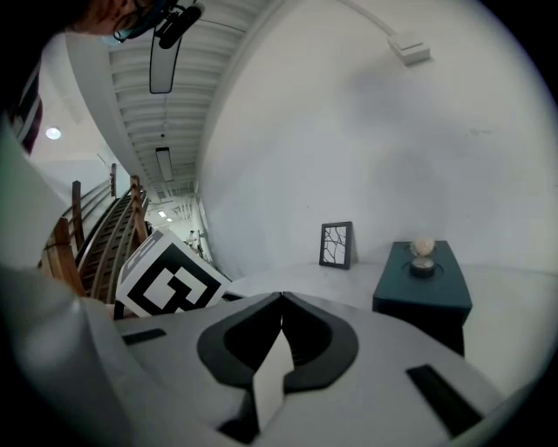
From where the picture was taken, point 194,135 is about 67.0 inches away.
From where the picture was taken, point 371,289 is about 10.2 inches away.
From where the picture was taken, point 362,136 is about 11.7 inches away.
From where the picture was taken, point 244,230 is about 42.6 inches away.
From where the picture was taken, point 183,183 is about 120.3 inches away.
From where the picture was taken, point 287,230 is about 25.9 inches away.
